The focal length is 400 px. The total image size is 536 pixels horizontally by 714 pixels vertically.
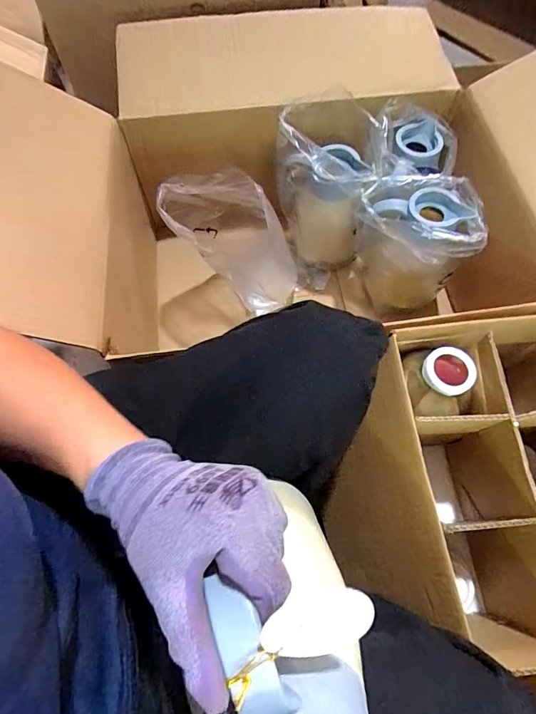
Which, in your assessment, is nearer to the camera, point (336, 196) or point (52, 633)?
point (52, 633)

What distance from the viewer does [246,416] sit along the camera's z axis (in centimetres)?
42.4

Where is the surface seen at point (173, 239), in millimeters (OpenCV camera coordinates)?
(-215, -267, 920)

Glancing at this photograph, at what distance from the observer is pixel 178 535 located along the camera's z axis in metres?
0.213

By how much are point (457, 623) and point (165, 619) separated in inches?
13.13

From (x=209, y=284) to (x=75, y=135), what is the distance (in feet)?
1.289

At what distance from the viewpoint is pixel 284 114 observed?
0.739 meters

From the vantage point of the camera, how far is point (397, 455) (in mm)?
479

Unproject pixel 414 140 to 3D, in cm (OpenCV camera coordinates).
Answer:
(28.0, -41.3, 77.1)

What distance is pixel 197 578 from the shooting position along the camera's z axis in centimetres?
20.6

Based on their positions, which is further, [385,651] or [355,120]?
[355,120]

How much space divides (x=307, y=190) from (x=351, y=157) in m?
0.095

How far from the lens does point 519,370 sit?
0.655 metres

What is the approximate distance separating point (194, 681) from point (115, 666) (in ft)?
0.515

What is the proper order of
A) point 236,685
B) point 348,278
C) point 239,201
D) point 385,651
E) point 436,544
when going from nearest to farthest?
1. point 236,685
2. point 385,651
3. point 436,544
4. point 239,201
5. point 348,278

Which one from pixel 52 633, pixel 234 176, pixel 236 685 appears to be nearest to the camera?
pixel 236 685

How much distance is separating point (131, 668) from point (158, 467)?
0.191m

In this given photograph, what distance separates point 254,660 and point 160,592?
0.057 meters

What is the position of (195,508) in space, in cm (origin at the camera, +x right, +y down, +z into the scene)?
(-3.9, 8.1, 21.6)

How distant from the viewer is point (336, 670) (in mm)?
229

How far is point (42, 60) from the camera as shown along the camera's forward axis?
116.3 cm

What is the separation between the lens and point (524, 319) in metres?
0.517
